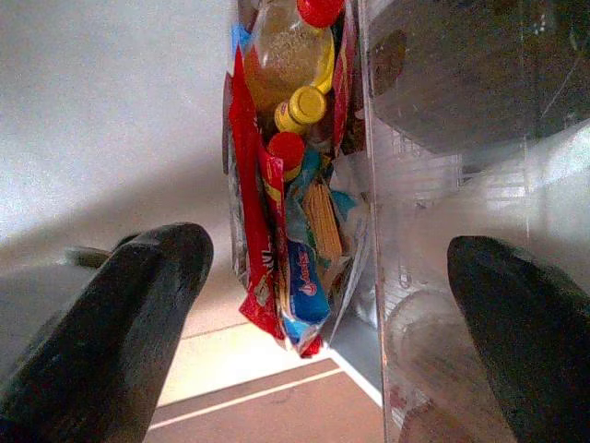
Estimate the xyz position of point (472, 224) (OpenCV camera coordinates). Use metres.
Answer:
(0.058, 0.002, 0.121)

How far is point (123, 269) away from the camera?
0.221 feet

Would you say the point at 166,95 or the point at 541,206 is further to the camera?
the point at 166,95

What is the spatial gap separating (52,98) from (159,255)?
0.592 m

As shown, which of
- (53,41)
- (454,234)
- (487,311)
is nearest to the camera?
(487,311)

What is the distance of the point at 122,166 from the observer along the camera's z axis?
1.909 feet

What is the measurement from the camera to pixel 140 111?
574 millimetres

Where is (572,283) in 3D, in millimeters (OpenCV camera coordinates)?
(54, 13, 73)

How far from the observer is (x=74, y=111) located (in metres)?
0.547

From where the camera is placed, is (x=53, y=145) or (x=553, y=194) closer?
(x=553, y=194)

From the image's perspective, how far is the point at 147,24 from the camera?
0.554 metres

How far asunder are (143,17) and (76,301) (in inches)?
23.98

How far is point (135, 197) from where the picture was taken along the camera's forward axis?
23.42 inches

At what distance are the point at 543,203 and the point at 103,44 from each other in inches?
24.10

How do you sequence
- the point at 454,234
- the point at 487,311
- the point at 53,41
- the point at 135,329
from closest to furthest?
the point at 135,329
the point at 487,311
the point at 454,234
the point at 53,41

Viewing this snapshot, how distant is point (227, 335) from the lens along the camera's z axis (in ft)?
2.479

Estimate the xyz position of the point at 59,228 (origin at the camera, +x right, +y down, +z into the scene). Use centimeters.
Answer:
(-36.1, 1.7, 56.9)

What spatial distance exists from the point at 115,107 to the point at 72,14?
13.2cm

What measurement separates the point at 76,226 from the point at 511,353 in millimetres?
629

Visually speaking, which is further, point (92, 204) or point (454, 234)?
point (92, 204)

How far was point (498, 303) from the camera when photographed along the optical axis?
0.080 metres

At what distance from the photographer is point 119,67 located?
551 millimetres
